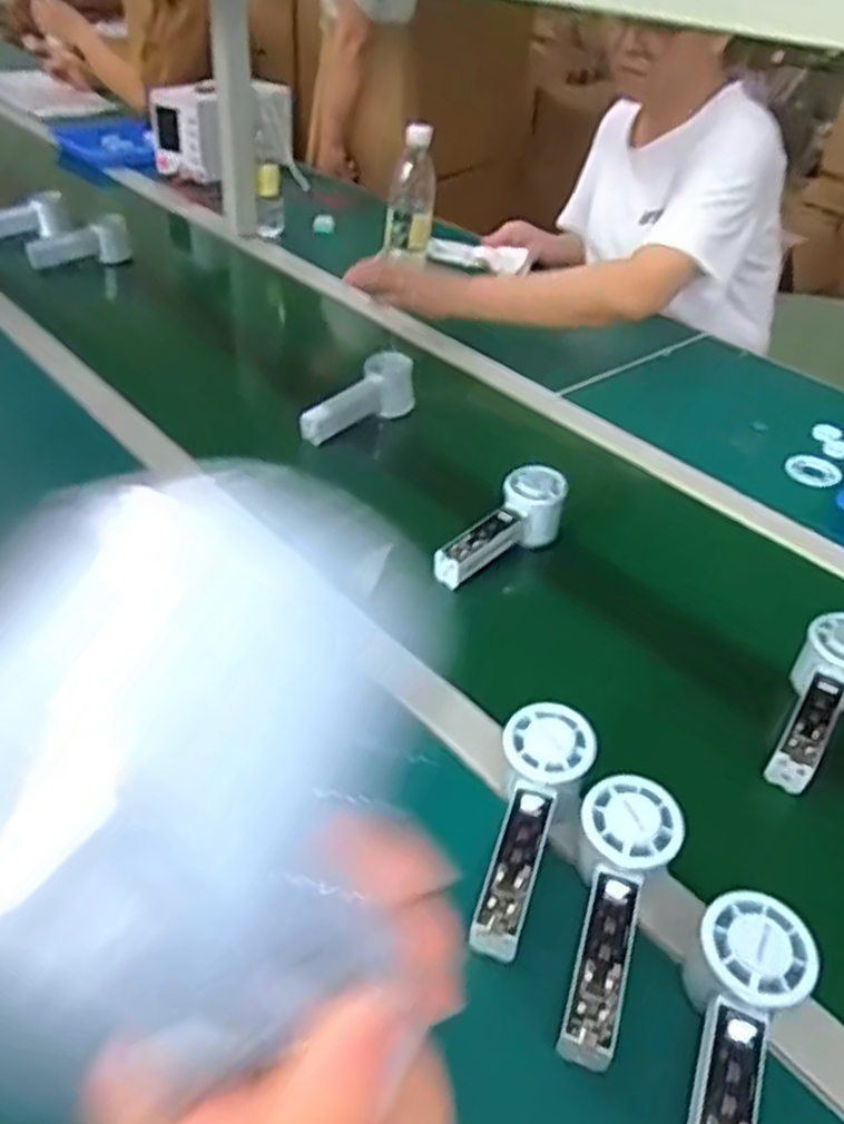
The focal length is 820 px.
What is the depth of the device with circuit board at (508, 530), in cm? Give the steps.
Opposite edges: (562, 474), (452, 591)
Actual span ≈ 15.2 cm
Apparent span = √((562 - 452)² + (591 - 474)²) = 161 px
Distance from the camera = focal length · actual span / apparent span = 820 · 15.2 / 161 = 77.4 cm
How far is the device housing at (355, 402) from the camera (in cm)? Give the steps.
Opposite edges: (299, 418), (412, 379)
Actual span ≈ 13.8 cm
Apparent span = √((412 - 299)² + (418 - 379)²) = 120 px
Distance from the camera = focal length · actual span / apparent span = 820 · 13.8 / 120 = 94.3 cm
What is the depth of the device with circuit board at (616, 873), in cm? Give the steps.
Opposite edges: (635, 774), (604, 1072)
Actual span ≈ 17.2 cm
Apparent span = √((635 - 604)² + (1072 - 774)²) = 300 px
Distance from the camera = focal length · actual span / apparent span = 820 · 17.2 / 300 = 47.0 cm
